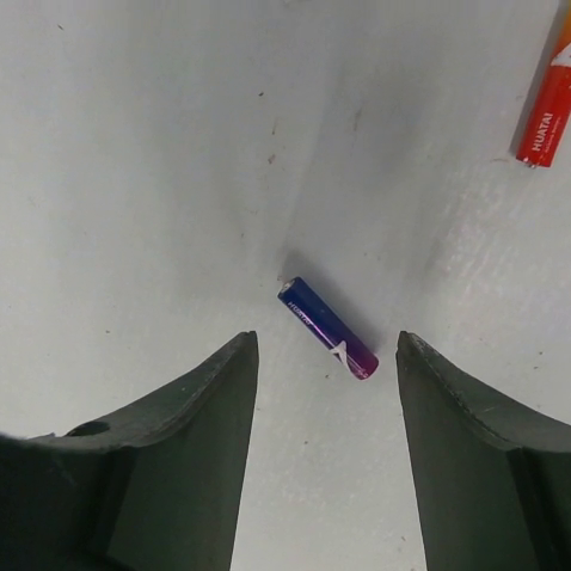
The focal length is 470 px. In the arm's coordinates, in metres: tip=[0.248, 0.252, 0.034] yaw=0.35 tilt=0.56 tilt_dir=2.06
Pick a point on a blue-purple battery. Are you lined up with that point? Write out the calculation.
Blue-purple battery: pixel (327, 329)
Spot straight below the gripper: (329, 330)
Error right in the picture ~ 0.000 m
Error up in the picture ~ 0.000 m
Picture right, in the arm's axes = (cos(yaw), sin(yaw)) = (cos(0.35), sin(0.35)) = (0.939, 0.343)
Picture up, in the arm's axes = (-sin(yaw), cos(yaw)) = (-0.343, 0.939)
Move = error right * picture right + error up * picture up = 0.000 * (0.939, 0.343) + 0.000 * (-0.343, 0.939) = (0.000, 0.000) m
New position = tip + move = (0.248, 0.252) + (0.000, 0.000) = (0.248, 0.252) m
Distance to move = sqrt(0.000**2 + 0.000**2) = 0.000 m
Lined up (within 0.02 m)? 0.000 < 0.02, so yes
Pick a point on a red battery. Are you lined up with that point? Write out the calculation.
Red battery: pixel (560, 81)
Spot straight below the gripper: (329, 330)
Error right in the picture ~ 0.064 m
Error up in the picture ~ 0.076 m
Picture right, in the arm's axes = (cos(yaw), sin(yaw)) = (cos(0.35), sin(0.35)) = (0.939, 0.343)
Picture up, in the arm's axes = (-sin(yaw), cos(yaw)) = (-0.343, 0.939)
Move = error right * picture right + error up * picture up = 0.064 * (0.939, 0.343) + 0.076 * (-0.343, 0.939) = (0.034, 0.093) m
New position = tip + move = (0.248, 0.252) + (0.034, 0.093) = (0.282, 0.345) m
Distance to move = sqrt(0.034**2 + 0.093**2) = 0.099 m
Lined up (within 0.02 m)? 0.099 >= 0.02, so no
